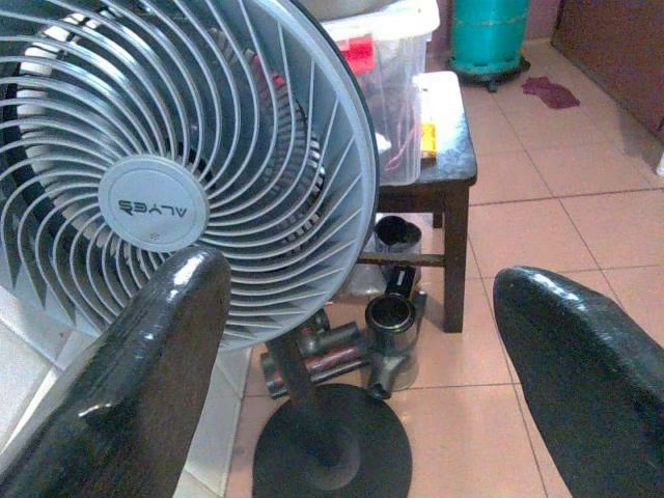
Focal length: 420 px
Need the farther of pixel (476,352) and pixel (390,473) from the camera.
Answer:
pixel (476,352)
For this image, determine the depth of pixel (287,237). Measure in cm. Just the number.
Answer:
26.9
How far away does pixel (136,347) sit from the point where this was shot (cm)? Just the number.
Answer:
6.3
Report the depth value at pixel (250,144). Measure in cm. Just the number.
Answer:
22.7
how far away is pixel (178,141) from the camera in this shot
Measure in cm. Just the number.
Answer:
22.8
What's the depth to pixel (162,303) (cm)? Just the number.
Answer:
7.2
